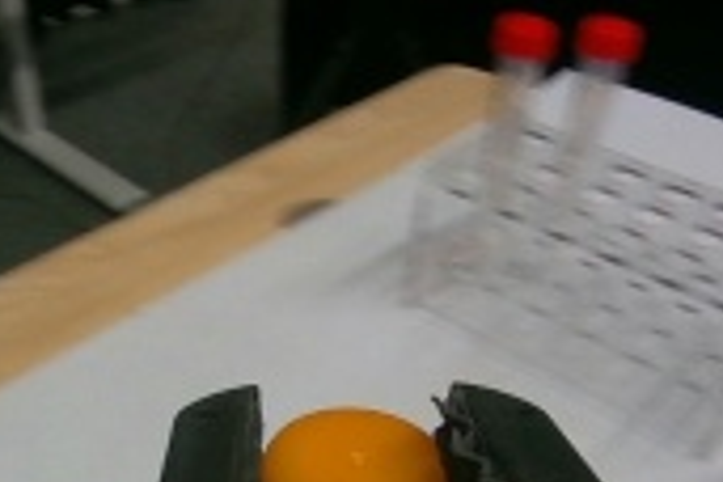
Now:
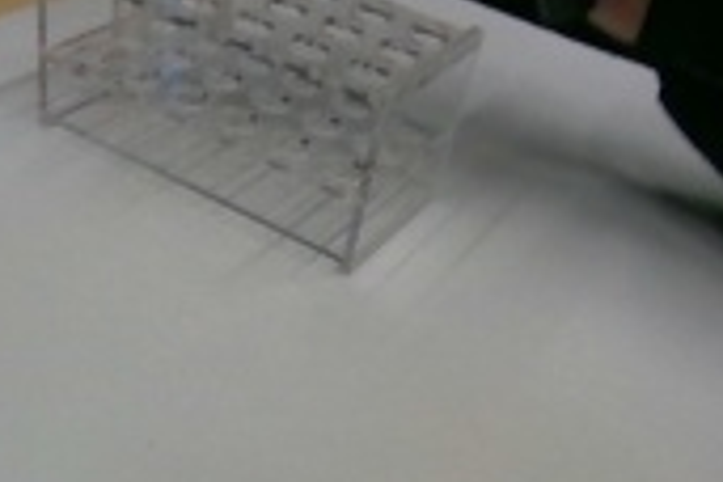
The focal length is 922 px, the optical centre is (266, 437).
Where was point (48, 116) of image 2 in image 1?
[409, 300]
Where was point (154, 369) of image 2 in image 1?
out of view
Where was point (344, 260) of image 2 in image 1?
[703, 446]
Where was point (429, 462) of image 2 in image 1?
out of view
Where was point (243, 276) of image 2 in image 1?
[605, 461]
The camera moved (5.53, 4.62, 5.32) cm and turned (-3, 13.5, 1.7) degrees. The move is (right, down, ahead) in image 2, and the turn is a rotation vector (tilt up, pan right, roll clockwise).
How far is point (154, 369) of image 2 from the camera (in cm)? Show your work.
Match in image 1: out of view, so can't triangulate
Estimated depth ≈ 29.8 cm
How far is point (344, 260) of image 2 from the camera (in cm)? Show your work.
Match in image 1: (703, 446)
Lens distortion: small
Without the rotation = (703, 446) rotated by (3, -13.5, -1.7) degrees = (459, 390)
Disparity in y = 390 − 260 = 130 px
Pixels from centre = 390 − 437 = -47 px
Depth = (focal length × move down − pixels from centre × move ahead) / disparity = (922 × 4.62 − (-47) × 5.32) / 130 = (4259.64 − (-250.04)) / 130 = 4509.68 / 130 = 34.7 cm
